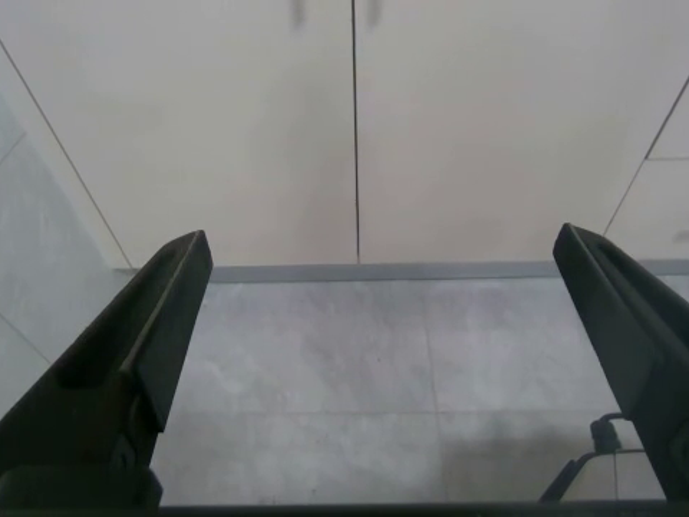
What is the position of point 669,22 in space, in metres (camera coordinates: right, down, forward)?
(0.374, -0.271, 0.529)

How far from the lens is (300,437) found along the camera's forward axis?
0.79 metres

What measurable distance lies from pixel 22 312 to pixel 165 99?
0.35 m

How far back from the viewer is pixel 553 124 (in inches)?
24.85

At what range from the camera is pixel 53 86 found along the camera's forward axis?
0.60m

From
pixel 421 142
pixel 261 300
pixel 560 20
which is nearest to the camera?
pixel 560 20

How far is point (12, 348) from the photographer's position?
0.62m

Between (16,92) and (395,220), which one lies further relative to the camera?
(395,220)

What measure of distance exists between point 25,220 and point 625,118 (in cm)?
83.3

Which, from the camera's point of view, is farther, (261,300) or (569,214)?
(261,300)

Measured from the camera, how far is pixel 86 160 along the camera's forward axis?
68.4 centimetres

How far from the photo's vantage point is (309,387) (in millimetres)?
855

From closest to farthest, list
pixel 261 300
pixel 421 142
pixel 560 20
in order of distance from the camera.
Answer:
pixel 560 20
pixel 421 142
pixel 261 300

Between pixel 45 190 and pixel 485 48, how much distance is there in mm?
639

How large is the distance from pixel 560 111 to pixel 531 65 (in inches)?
3.37

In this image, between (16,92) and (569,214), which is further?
(569,214)

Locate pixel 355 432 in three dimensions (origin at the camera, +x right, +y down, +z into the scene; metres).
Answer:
(0.020, 0.298, 0.795)

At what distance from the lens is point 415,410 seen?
814mm

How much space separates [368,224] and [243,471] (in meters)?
0.46

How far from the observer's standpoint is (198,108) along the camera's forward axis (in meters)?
0.62

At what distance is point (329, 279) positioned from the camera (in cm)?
101.0

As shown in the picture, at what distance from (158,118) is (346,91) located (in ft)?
0.84

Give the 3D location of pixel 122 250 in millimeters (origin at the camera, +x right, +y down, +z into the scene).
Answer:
(-393, -14, 837)
